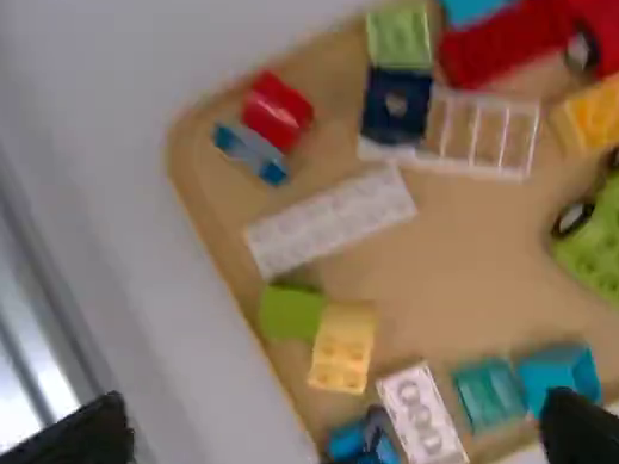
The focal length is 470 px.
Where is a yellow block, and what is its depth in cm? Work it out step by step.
Location: (344, 342)
Endpoints: (335, 390), (350, 303)
Apparent span = √((350 − 335)² + (390 − 303)²) = 88 px
True span ≈ 5.2 cm
Distance = focal length × true span ÷ apparent span = 470 × 5.2 ÷ 88 = 27.8 cm
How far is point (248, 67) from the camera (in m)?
0.290
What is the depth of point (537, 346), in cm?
28.3
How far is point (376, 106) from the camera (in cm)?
23.5
